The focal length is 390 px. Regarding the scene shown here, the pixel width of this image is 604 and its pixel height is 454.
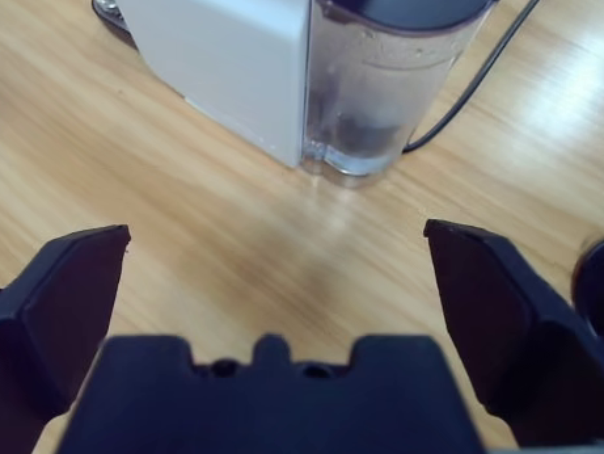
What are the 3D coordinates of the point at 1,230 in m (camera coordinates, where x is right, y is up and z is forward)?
(-0.256, -0.002, 0.313)

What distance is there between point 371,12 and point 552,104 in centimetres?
26.7

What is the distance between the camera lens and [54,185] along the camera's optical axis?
328 mm

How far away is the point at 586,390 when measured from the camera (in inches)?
2.78

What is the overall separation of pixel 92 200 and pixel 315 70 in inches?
8.74

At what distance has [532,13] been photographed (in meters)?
0.40

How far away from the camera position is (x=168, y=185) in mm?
331

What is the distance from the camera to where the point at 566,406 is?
7.5 centimetres

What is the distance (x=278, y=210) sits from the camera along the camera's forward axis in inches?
12.82

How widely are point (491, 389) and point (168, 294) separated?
257 millimetres

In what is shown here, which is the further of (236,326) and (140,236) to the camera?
(140,236)

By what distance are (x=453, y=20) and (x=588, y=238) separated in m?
0.24

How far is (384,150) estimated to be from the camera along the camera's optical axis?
0.915ft

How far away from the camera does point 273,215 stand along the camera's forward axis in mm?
324

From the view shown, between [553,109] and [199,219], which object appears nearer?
[199,219]

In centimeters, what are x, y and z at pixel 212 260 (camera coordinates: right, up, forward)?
(-7.2, -2.7, 30.9)

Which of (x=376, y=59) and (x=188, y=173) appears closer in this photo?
(x=376, y=59)

